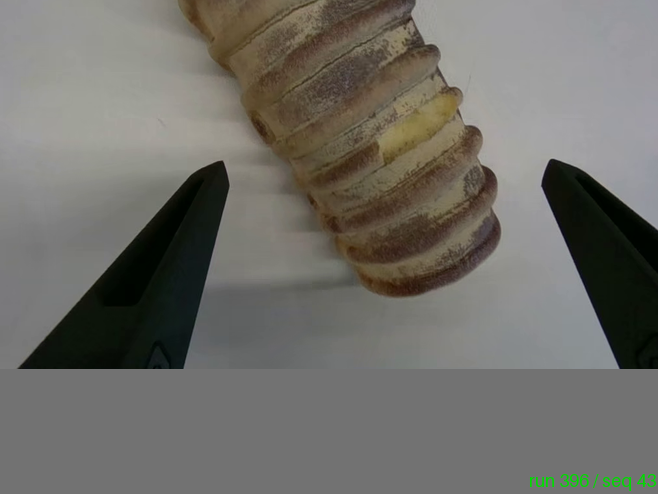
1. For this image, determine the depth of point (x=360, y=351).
Roughly 17.3 cm.
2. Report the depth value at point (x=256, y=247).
Roughly 16.1 cm.
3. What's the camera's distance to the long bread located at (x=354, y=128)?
Roughly 12.6 cm.
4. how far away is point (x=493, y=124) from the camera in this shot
Roughly 19.5 cm.
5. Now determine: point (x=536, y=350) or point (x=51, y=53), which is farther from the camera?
Point (x=536, y=350).
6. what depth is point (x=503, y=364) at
Roughly 19.6 cm.
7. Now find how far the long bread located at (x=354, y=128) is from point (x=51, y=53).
Roughly 10.2 cm.
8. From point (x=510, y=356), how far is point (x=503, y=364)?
Roughly 0.5 cm.
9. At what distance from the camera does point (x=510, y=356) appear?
Roughly 19.7 cm.
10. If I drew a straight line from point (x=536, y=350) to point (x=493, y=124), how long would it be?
Roughly 11.6 cm.
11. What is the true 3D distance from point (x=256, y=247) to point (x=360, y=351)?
Roughly 6.3 cm.
